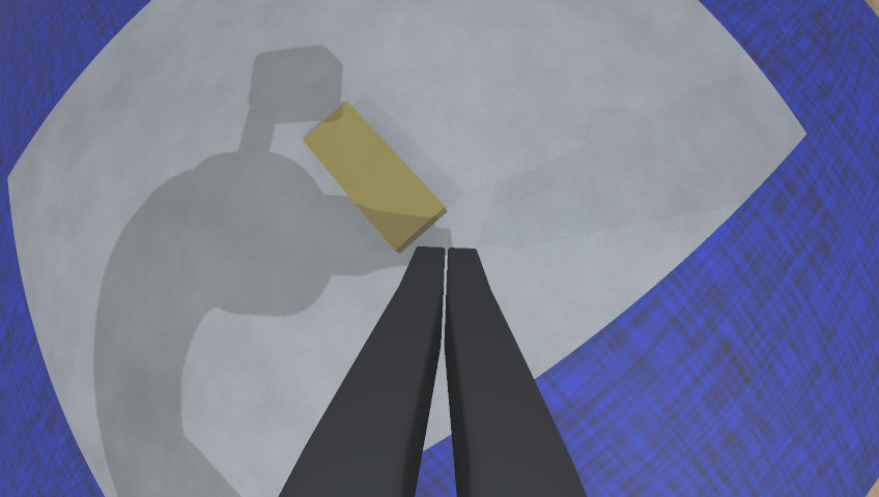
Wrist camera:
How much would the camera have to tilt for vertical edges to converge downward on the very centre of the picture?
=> 9 degrees
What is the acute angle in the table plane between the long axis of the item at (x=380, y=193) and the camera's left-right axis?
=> 49 degrees
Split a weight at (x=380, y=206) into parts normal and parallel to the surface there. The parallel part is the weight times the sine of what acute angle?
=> 0 degrees
